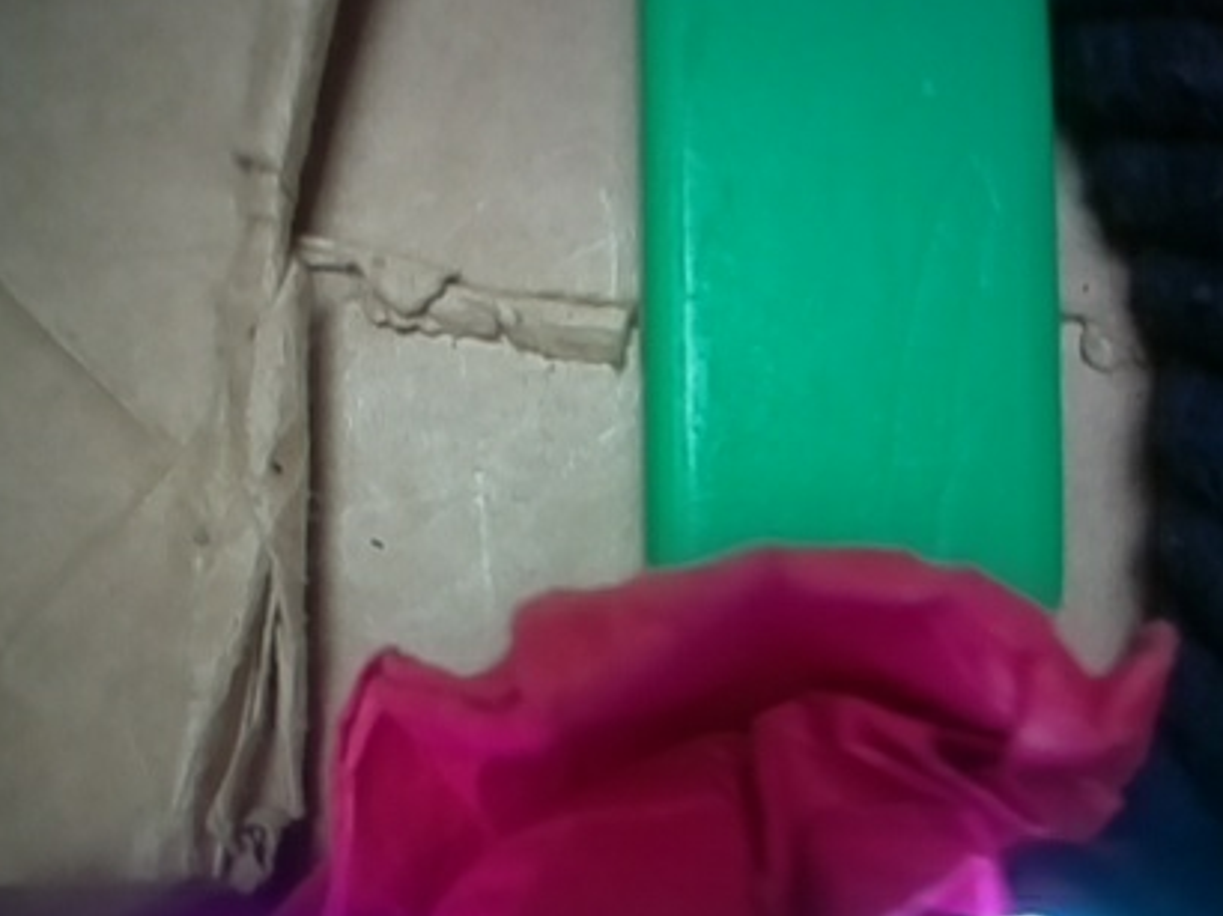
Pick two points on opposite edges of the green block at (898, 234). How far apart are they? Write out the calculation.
Physical size ≈ 2.9 cm
Edges: (646, 238), (1055, 232)
Size in pixels = √((1055 - 646)² + (238 - 232)²) = 409 px
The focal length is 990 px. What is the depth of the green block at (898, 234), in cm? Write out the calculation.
Distance = focal length × physical size / size in pixels = 990 × 2.9 / 409 = 7.0 cm
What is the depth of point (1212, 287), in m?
0.07
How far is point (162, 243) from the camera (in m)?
0.08
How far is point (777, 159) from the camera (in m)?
0.07
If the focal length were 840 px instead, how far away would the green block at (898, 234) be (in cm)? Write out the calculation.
Distance = focal length × physical size / size in pixels = 840 × 2.9 / 409 = 6.0 cm
